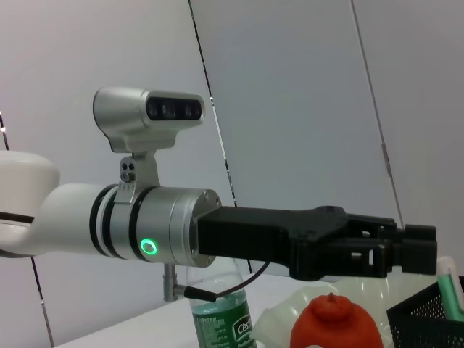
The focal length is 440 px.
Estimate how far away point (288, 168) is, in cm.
79.4
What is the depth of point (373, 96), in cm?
61.8
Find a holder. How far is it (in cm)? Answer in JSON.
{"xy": [428, 322], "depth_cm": 24.9}
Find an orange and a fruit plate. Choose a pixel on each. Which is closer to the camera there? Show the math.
Orange: pixel (335, 327), depth ~ 42.1 cm
Fruit plate: pixel (286, 322), depth ~ 49.1 cm
Compare the depths: 42.1 < 49.1
Answer: orange
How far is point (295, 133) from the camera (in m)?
0.761
